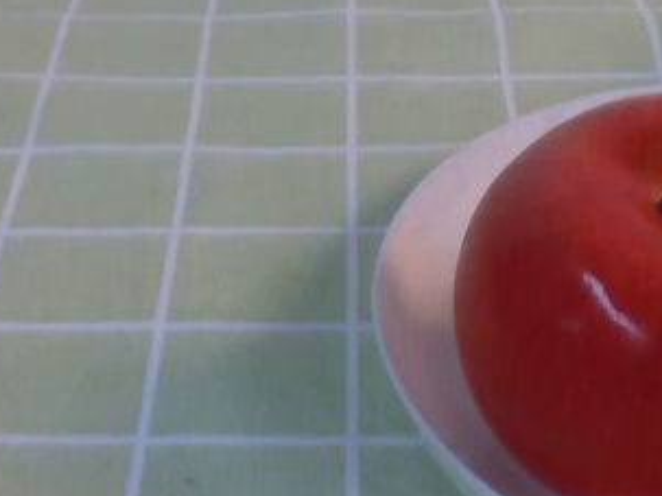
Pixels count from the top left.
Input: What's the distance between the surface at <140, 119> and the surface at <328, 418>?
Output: 14.4 cm
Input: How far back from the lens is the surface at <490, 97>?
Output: 41.4 cm
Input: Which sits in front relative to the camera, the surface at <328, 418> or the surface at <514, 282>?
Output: the surface at <514, 282>
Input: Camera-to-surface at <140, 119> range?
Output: 40.8 cm
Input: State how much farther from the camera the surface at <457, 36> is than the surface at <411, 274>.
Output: 12.4 cm
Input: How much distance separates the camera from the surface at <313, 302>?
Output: 33.5 cm
